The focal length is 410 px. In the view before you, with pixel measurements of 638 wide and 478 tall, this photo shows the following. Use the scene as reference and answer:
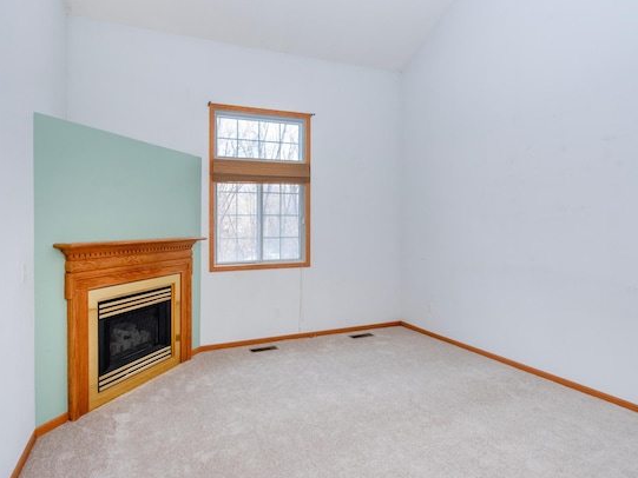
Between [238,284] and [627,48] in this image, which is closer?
[627,48]

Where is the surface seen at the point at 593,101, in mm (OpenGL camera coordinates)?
(2178, 1091, -3226)

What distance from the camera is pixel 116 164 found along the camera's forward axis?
3190mm

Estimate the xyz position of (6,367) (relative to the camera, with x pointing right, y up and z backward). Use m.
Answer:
(-1.56, -0.64, -2.08)

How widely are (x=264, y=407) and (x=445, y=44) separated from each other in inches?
167

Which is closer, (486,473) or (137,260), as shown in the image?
(486,473)

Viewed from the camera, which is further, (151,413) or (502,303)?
(502,303)

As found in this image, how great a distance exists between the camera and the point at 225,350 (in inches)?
174

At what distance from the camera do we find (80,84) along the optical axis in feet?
12.4

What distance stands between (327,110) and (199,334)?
296 centimetres

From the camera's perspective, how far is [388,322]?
5.44 m

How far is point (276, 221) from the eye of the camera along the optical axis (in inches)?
191

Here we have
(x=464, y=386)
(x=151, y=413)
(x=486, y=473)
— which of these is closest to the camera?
(x=486, y=473)

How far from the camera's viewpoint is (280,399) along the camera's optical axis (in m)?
3.19

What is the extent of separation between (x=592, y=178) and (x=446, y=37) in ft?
7.82

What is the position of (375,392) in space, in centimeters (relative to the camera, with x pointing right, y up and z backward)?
(45, -122, -331)

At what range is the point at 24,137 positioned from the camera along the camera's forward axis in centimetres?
235

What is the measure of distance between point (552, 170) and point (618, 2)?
4.28 feet

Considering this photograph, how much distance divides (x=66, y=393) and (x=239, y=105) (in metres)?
3.13

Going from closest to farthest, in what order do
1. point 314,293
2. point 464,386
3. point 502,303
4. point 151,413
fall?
point 151,413 < point 464,386 < point 502,303 < point 314,293

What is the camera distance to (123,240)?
316cm

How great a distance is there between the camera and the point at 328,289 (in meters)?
5.04

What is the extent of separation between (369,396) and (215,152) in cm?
289
